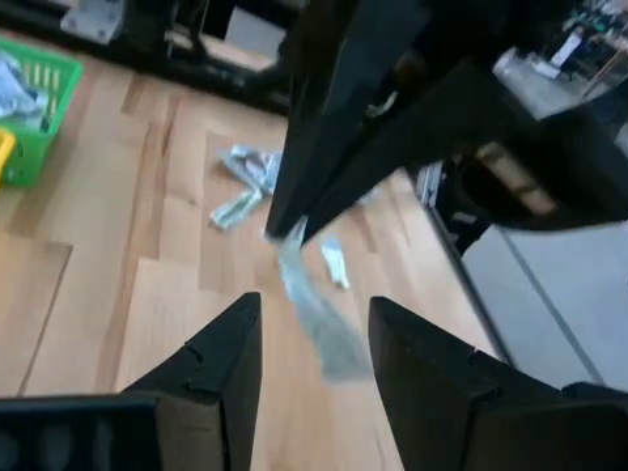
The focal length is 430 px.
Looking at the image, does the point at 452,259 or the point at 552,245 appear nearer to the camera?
the point at 452,259

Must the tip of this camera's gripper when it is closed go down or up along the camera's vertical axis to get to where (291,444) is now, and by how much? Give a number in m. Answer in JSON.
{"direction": "down", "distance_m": 0.104}

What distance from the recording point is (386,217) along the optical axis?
48.2 cm

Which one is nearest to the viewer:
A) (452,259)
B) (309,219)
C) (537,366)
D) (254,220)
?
(309,219)

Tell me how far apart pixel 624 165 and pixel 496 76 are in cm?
5.8

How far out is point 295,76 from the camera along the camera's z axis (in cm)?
15.7

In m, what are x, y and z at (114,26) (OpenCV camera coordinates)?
(-0.228, -0.238, 0.466)

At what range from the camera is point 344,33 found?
4.83 inches

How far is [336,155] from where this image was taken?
0.126m

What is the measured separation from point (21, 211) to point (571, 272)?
279.0 centimetres

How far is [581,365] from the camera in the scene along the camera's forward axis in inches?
75.04

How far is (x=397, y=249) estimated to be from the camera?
17.58 inches

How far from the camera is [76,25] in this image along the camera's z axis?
444 mm

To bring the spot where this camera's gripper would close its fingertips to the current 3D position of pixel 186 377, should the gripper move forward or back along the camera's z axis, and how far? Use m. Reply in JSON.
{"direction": "back", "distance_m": 0.047}

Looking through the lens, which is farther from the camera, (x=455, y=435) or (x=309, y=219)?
(x=309, y=219)

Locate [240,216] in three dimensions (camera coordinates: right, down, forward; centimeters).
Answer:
(-6.6, -1.7, 37.1)

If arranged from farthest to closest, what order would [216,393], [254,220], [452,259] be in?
1. [452,259]
2. [254,220]
3. [216,393]

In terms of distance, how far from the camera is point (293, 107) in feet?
0.499

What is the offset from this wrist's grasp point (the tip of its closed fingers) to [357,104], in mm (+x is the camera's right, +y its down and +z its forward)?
(11, -59, 17)

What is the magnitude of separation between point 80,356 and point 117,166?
178mm

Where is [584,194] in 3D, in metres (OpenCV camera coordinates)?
(0.098, -0.015, 0.161)

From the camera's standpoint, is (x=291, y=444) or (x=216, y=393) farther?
(x=291, y=444)

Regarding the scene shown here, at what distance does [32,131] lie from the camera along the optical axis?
26.1 centimetres

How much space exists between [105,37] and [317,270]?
351 millimetres

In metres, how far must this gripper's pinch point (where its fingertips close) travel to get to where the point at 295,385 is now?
0.187

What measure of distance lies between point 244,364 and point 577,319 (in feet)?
8.223

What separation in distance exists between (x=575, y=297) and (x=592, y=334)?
252 mm
